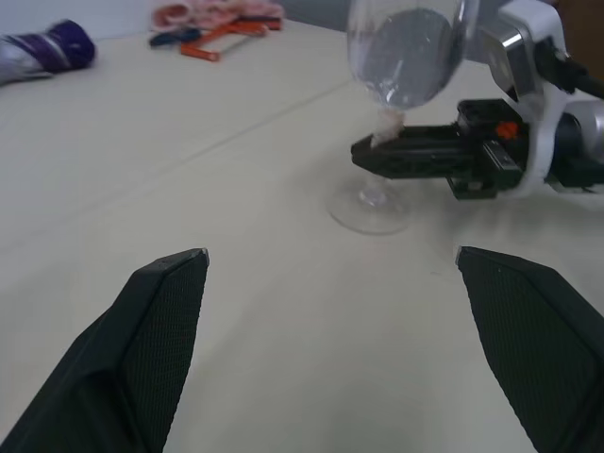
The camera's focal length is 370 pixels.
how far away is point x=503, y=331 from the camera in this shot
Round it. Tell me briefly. Close to 8 centimeters.
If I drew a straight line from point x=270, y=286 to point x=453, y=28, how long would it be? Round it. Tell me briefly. Just about 17 centimeters.
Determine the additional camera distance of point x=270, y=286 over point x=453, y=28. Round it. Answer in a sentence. Point x=270, y=286 sits 4 centimeters further back.
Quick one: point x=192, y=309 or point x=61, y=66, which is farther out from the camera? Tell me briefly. Probably point x=61, y=66.
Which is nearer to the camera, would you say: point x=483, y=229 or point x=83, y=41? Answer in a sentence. Point x=483, y=229 is nearer the lens.
